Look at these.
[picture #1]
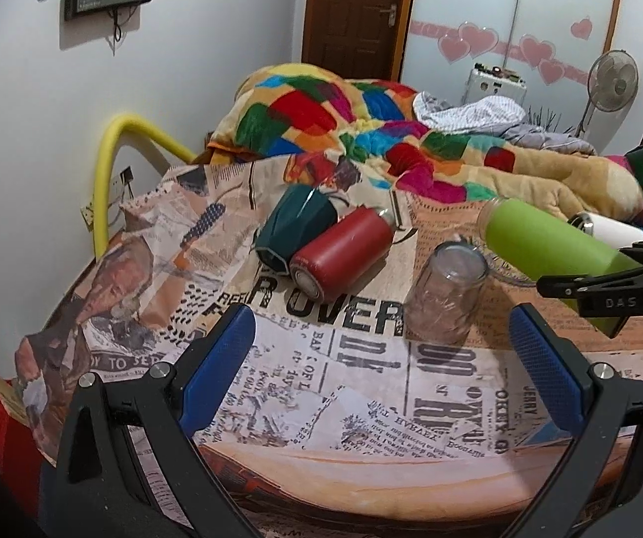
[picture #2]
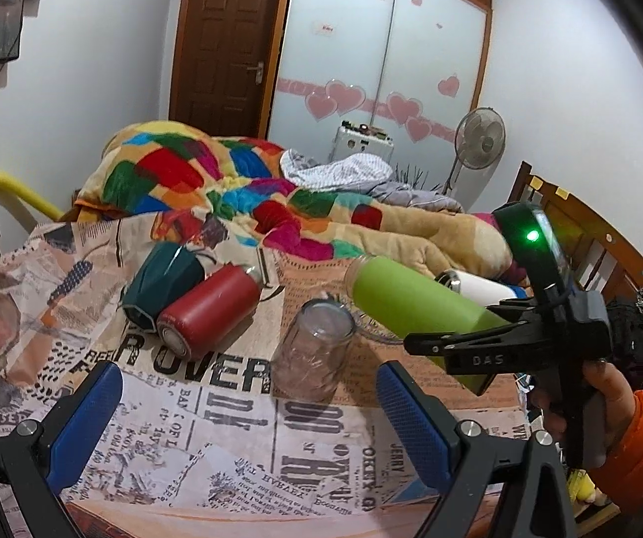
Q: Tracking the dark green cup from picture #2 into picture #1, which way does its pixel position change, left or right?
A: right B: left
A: A
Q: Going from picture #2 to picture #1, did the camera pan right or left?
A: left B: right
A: A
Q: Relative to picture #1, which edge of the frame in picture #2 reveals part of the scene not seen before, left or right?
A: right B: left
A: A
